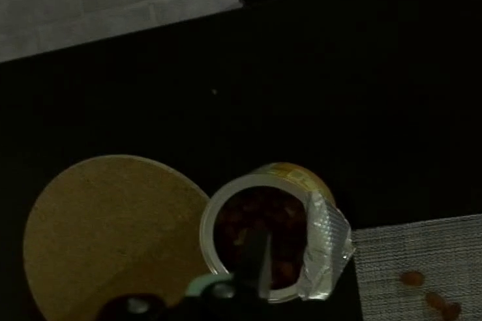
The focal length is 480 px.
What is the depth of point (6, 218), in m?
0.41
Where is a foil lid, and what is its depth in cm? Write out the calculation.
Position in the image: (328, 253)
Opposite edges: (321, 299), (332, 205)
Span in the image = sqrt((332 - 321)^2 + (299 - 205)^2) = 95 px
Physical span: about 6.3 cm
Depth = focal length * physical span / span in the image = 480 * 6.3 / 95 = 31.8 cm
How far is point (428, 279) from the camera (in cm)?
36.3
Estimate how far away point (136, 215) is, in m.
0.38
